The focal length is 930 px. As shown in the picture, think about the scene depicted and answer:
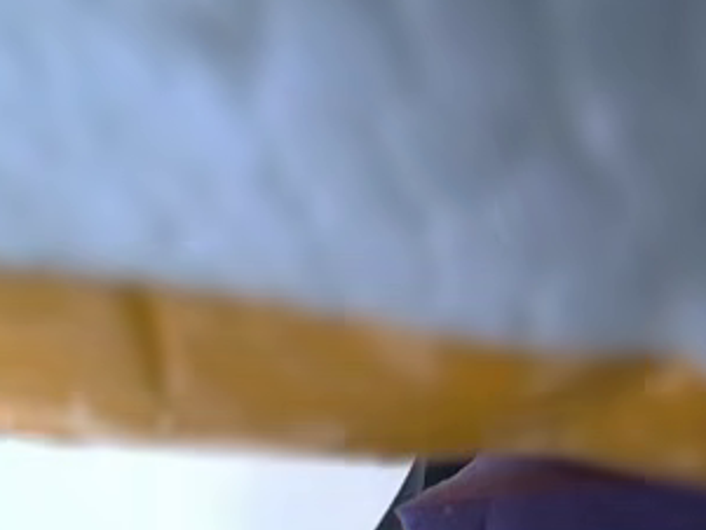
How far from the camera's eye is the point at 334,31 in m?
0.048

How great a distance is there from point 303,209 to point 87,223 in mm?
16

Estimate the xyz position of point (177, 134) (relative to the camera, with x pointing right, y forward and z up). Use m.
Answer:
(-0.009, 0.053, 0.007)

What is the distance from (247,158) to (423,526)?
0.024 metres

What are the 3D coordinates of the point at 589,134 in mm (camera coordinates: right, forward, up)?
(12, 46, 7)

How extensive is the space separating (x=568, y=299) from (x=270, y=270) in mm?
17

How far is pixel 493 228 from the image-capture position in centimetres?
5.0

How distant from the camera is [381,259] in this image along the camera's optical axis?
52 mm

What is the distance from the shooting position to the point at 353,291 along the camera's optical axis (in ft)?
0.177

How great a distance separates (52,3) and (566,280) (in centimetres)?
3.0

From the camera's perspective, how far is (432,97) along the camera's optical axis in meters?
0.047

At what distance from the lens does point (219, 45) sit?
0.049 m

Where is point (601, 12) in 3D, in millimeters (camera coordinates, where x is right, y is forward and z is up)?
(12, 44, 12)

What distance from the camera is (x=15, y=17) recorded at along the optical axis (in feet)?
0.169

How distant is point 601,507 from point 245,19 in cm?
3.4

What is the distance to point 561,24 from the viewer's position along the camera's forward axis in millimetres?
45

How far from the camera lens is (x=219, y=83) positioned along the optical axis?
0.165 feet
